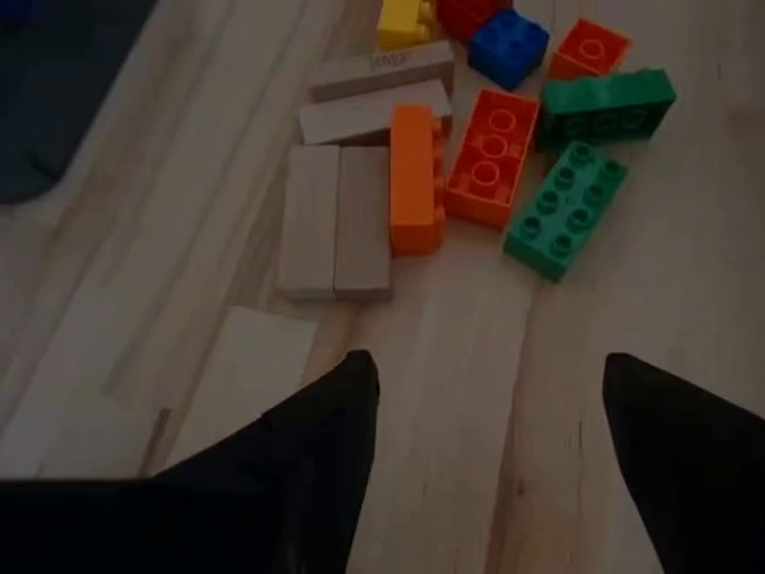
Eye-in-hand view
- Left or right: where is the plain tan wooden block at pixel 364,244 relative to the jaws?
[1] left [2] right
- 1
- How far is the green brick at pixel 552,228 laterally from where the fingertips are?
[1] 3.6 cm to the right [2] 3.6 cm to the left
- 1
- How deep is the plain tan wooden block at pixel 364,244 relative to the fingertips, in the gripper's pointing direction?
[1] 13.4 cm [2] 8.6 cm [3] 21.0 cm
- 1
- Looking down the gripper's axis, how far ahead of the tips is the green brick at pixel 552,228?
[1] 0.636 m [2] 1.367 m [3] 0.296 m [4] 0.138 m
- 4
